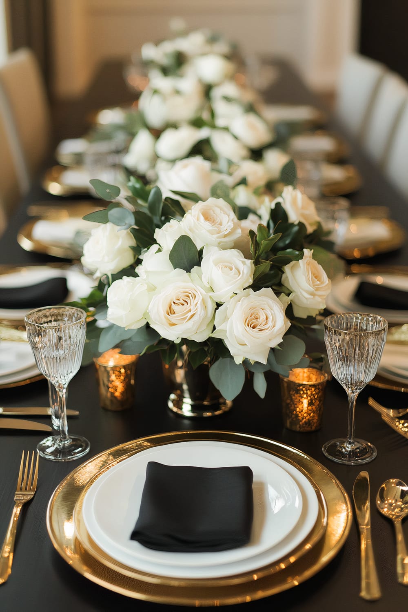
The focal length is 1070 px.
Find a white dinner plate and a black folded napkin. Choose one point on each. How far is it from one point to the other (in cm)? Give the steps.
White dinner plate: at (267, 522), depth ≈ 116.0 cm
Black folded napkin: at (195, 508), depth ≈ 118.0 cm
Offset in the image plane ≈ 8.0 cm
Depth offset = 118.0 - 116.0 = 2.0 cm
Straight-line distance = sqrt(offset in the image plane^2 + depth offset^2) = sqrt(8.0^2 + 2.0^2) = 8.2 cm
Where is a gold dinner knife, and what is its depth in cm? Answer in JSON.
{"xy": [365, 538], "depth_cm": 118.9}
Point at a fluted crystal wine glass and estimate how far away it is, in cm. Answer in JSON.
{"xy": [58, 369], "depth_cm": 132.4}
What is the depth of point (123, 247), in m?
1.380
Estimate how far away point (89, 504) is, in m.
1.187
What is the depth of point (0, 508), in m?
1.247
